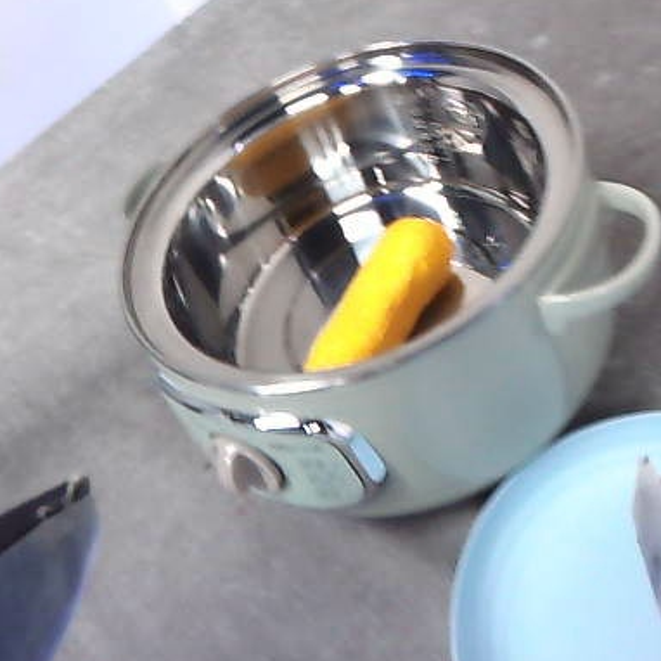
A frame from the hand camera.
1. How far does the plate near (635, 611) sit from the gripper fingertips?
0.262m
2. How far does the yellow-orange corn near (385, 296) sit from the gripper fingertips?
0.272m
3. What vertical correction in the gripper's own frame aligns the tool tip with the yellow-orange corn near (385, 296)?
0.049m down
